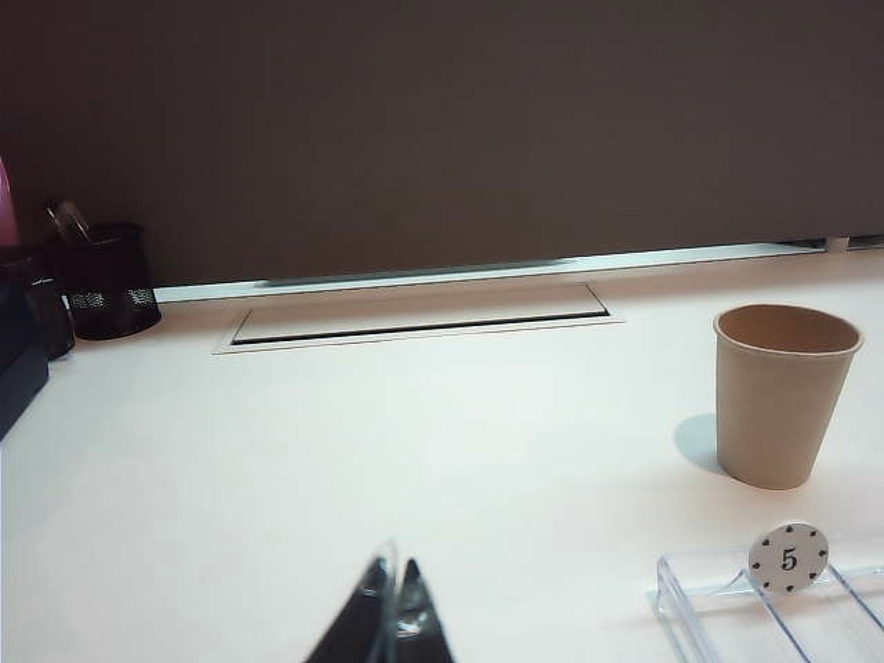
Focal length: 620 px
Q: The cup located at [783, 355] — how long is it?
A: About 10.6 centimeters
